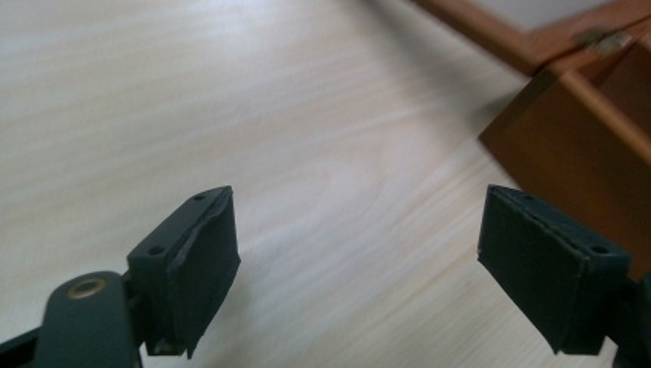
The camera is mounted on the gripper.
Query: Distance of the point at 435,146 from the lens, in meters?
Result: 0.166
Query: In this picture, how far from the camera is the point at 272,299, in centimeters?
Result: 12.1
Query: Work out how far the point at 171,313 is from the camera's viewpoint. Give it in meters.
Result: 0.062
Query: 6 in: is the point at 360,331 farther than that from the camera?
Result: Nope
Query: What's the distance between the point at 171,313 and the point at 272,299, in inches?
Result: 2.5
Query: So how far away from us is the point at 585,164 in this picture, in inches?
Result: 5.2
